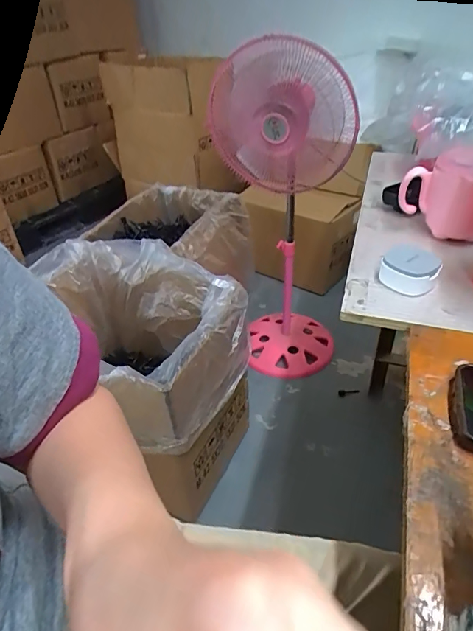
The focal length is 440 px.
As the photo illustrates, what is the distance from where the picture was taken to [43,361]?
0.835ft

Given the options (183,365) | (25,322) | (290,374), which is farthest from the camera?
(290,374)

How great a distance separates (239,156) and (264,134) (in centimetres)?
15.3

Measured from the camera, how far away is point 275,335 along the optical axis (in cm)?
144.8

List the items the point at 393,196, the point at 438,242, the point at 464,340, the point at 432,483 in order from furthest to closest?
the point at 393,196 > the point at 438,242 > the point at 464,340 > the point at 432,483

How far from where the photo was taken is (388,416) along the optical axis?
3.923 feet

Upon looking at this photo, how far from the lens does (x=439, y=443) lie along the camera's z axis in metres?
0.305

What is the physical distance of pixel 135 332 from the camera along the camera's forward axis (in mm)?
1179

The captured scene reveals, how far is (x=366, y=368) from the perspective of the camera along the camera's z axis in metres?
1.335

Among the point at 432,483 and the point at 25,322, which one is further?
the point at 432,483

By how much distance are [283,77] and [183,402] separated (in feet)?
2.571

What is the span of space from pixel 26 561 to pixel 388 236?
0.489 metres

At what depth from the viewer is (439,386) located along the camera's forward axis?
0.341 m

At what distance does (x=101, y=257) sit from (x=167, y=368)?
0.402 m

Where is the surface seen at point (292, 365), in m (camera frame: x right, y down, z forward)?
(0.176, 0.158, 1.365)

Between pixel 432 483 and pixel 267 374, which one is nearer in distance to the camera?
pixel 432 483

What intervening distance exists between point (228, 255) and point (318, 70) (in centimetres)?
53.7

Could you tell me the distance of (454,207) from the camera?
0.510 meters

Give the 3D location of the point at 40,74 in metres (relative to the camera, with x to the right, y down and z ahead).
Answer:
(-0.909, -1.118, 2.031)

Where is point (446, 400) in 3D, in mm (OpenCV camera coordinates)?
(158, 64, 329)

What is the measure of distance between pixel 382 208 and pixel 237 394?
0.593 m

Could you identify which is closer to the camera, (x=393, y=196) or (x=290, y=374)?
(x=393, y=196)

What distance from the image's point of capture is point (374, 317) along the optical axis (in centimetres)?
42.1
